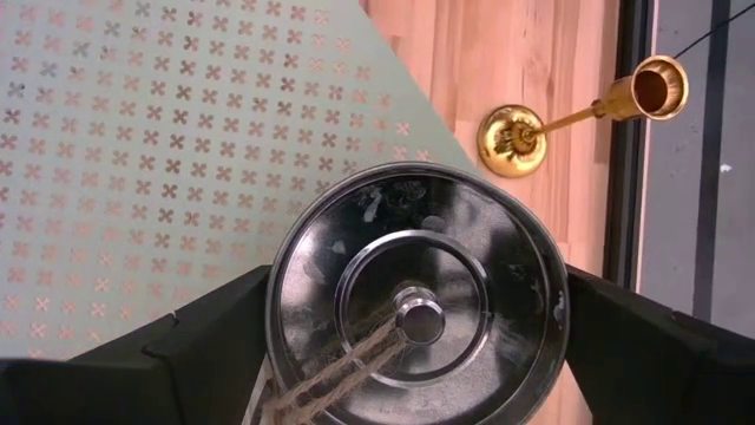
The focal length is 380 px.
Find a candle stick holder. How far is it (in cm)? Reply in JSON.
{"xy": [645, 95], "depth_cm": 20.9}
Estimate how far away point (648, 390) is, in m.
0.070
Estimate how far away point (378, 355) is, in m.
0.097
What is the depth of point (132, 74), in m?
0.172
